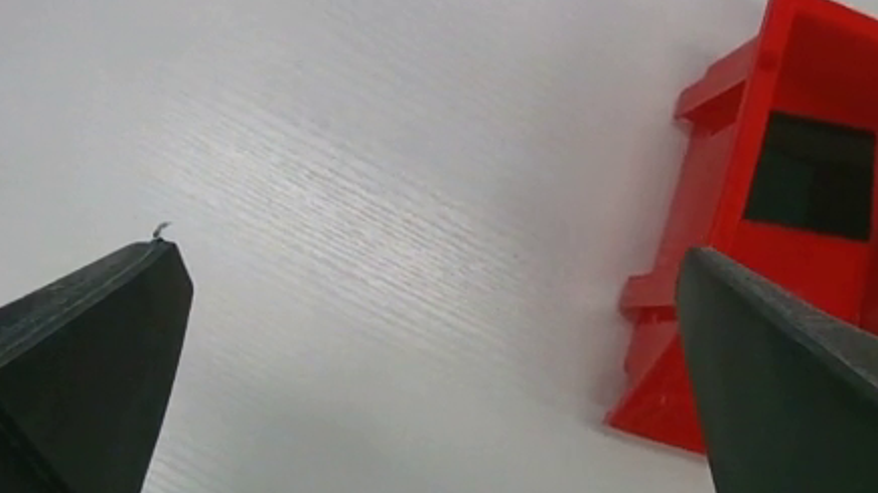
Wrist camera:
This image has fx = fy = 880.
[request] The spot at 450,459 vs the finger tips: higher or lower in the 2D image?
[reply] In the 2D image, the spot at 450,459 appears lower than the finger tips.
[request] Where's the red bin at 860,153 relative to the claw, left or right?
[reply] In the photo, the red bin at 860,153 is found to the right of the gripper.
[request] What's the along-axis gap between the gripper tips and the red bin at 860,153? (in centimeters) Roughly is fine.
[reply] To be level with the red bin at 860,153, the gripper must still advance 18cm.
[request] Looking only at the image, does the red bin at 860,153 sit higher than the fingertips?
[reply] Yes.
